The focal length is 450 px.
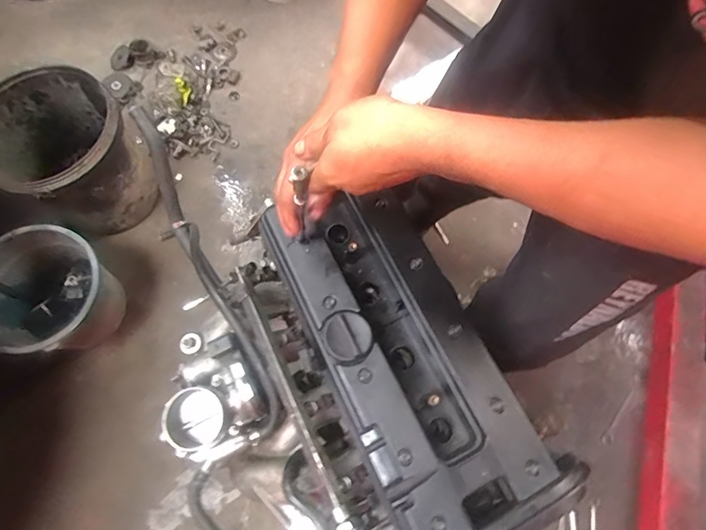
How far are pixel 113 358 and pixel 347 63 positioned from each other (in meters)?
0.975

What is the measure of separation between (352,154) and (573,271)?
15.12 inches

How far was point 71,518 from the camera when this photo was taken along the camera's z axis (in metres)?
1.015

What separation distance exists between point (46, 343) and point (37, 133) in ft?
1.791

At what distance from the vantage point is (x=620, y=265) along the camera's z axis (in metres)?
0.550

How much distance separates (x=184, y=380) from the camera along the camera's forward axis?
22.51 inches

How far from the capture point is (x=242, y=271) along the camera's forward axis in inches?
23.40

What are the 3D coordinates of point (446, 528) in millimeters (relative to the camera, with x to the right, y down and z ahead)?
(94, 266, 472)

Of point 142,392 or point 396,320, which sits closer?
point 396,320

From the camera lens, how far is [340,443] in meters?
0.617

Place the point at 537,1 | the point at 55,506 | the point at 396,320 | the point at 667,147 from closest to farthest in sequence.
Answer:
the point at 667,147, the point at 537,1, the point at 396,320, the point at 55,506

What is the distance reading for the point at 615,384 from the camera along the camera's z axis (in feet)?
3.708

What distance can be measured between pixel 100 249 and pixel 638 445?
1383mm

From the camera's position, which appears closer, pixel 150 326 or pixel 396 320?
pixel 396 320

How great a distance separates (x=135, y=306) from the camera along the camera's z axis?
112.7 cm

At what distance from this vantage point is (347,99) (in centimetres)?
44.2

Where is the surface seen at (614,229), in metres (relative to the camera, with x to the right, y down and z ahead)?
(0.149, -0.020, 0.261)

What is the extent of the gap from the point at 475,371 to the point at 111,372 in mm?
916

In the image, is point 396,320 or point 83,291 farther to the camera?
point 83,291

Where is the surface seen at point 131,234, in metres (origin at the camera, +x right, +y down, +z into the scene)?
(-0.578, -0.080, 1.172)

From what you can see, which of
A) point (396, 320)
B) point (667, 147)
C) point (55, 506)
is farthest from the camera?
point (55, 506)

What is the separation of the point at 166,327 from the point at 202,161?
1.567 feet

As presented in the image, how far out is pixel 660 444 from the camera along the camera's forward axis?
932 mm
